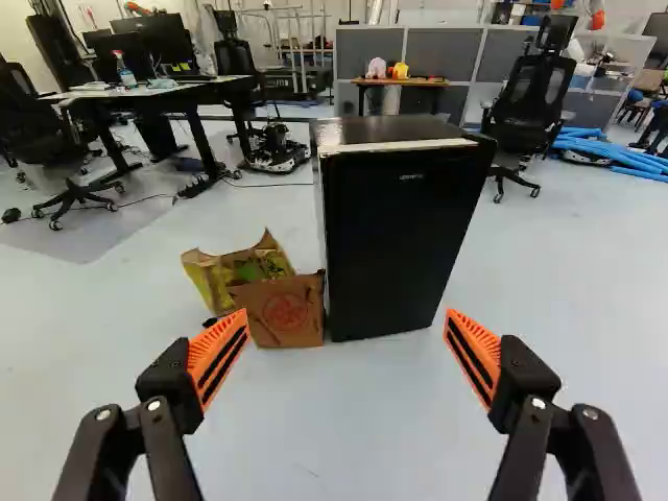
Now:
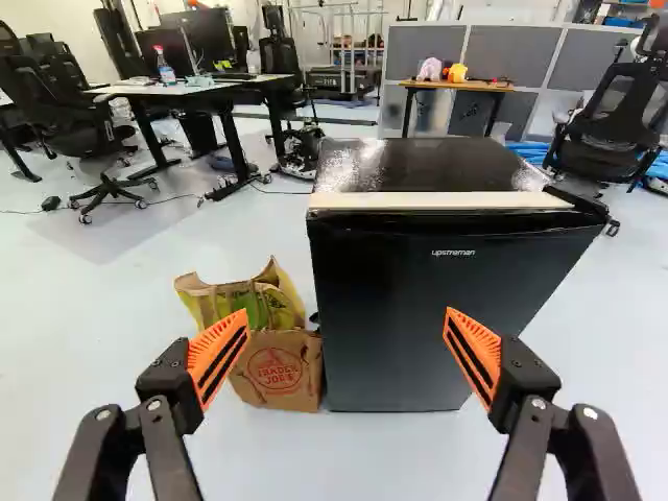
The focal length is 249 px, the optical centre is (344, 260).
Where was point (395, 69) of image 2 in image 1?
[344, 69]
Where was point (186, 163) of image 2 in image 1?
[148, 166]
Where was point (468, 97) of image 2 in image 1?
[411, 92]
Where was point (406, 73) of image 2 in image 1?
[355, 72]
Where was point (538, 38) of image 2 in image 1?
[464, 38]
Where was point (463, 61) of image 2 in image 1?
[404, 60]
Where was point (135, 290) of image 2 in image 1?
[129, 281]
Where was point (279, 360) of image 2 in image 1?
[288, 303]
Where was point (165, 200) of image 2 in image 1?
[136, 202]
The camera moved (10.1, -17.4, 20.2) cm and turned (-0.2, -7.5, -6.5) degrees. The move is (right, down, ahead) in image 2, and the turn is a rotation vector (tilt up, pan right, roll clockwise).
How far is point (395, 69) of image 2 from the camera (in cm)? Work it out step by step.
In image 1: (344, 69)
Lens distortion: small
Corrected for the turn = (344, 69) rotated by (0.2, 7.5, 6.5) degrees = (399, 68)
Disparity in x = 399 - 395 = 4 px, too small to triangulate
Estimated depth: about 258.8 cm
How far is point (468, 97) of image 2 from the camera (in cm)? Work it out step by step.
In image 1: (411, 92)
Lens distortion: small
Corrected for the turn = (411, 92) rotated by (0.2, 7.5, 6.5) degrees = (468, 93)
Disparity in y = 93 - 97 = -4 px, too small to triangulate
Estimated depth: about 263.6 cm
